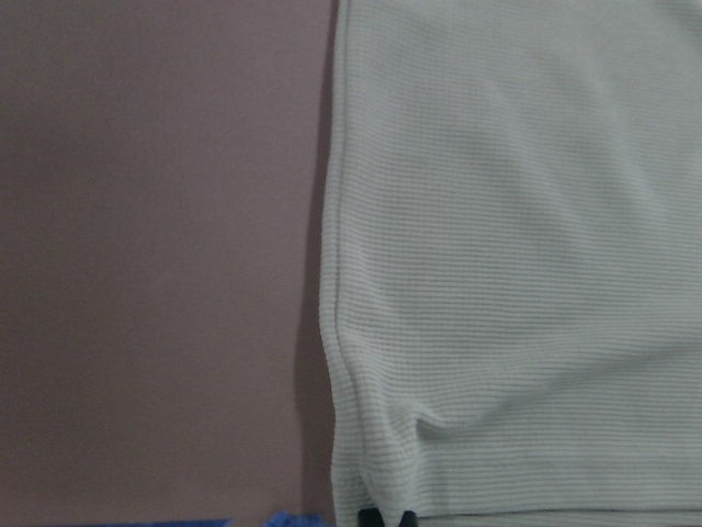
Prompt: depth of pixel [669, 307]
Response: 201 millimetres.

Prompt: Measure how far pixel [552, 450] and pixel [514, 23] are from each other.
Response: 165 millimetres.

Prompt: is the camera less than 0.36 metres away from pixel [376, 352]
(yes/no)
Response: Yes.

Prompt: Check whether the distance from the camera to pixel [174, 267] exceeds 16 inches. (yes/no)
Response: No.

